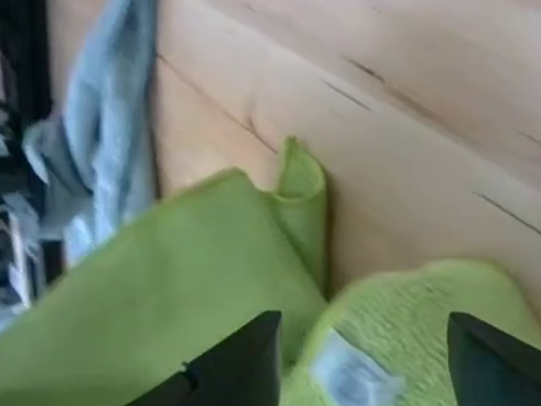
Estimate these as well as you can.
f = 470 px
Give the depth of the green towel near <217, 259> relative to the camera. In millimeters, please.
Approximately 190 mm.
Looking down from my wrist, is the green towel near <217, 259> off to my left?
Yes.
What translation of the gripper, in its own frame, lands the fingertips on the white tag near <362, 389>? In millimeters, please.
Right 2 mm, down 36 mm, forward 26 mm.
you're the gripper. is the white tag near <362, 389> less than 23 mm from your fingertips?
No.
